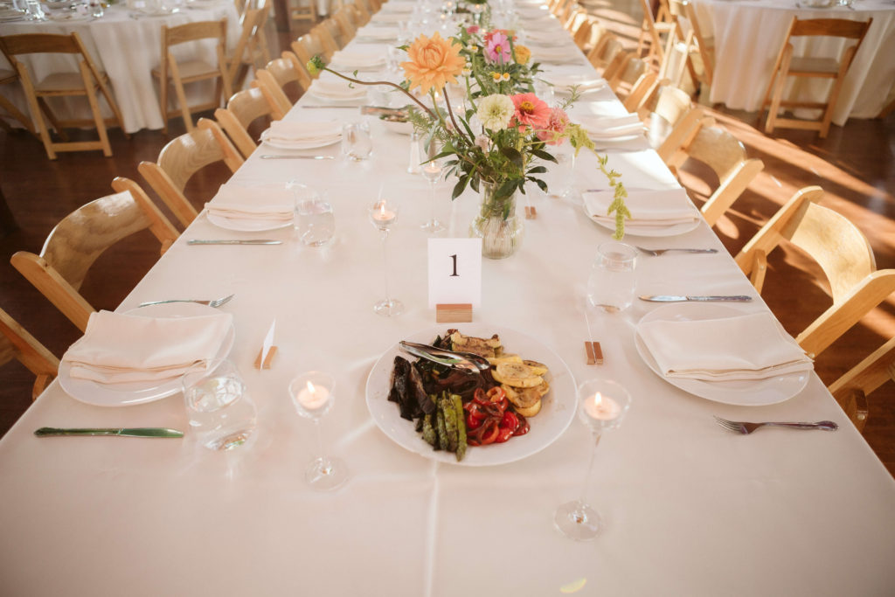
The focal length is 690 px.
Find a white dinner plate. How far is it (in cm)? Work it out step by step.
Position in the image: (481, 454)
Endpoints: (368, 402), (575, 400)
Apparent span = √((575 - 368)² + (402 - 400)²) = 207 px
Physical span ≈ 30.5 cm
Depth = focal length · physical span / apparent span = 690 · 30.5 / 207 = 101.7 cm
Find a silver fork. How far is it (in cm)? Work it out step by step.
Position in the image: (756, 425)
Endpoints: (718, 423), (837, 425)
Apparent span = √((837 - 718)² + (425 - 423)²) = 119 px
Physical span ≈ 17.8 cm
Depth = focal length · physical span / apparent span = 690 · 17.8 / 119 = 103.2 cm
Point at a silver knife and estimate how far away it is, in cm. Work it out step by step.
Position in the image: (111, 433)
Endpoints: (34, 433), (183, 433)
Apparent span = 183 - 34 = 149 px
Physical span ≈ 21.6 cm
Depth = focal length · physical span / apparent span = 690 · 21.6 / 149 = 100.0 cm
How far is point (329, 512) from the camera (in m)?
0.916
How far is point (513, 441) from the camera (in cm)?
97.0
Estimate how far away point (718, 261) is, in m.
1.414
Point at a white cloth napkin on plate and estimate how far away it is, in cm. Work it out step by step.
Position in the image: (723, 348)
Endpoints: (644, 343), (811, 361)
Apparent span = √((811 - 644)² + (361 - 343)²) = 168 px
Physical span ≈ 27.2 cm
Depth = focal length · physical span / apparent span = 690 · 27.2 / 168 = 111.7 cm
